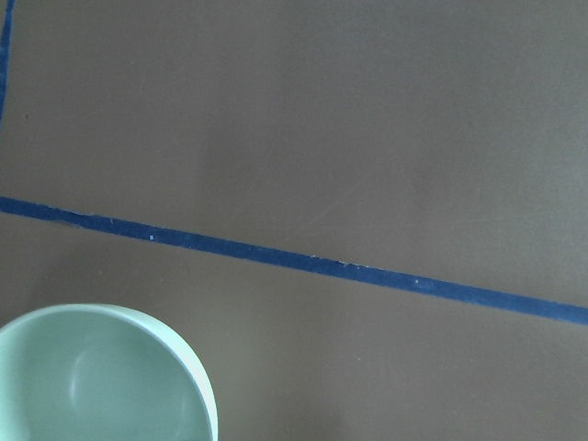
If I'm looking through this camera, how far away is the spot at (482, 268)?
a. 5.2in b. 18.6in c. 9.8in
c
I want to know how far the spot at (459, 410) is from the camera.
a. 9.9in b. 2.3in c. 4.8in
a
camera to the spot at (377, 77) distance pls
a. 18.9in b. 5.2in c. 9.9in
c
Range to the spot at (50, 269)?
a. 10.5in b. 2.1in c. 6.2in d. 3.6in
a
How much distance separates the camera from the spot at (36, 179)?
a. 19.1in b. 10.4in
b
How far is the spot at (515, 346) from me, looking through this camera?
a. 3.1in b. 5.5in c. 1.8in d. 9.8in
d
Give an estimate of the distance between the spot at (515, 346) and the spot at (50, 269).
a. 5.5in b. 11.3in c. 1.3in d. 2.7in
b
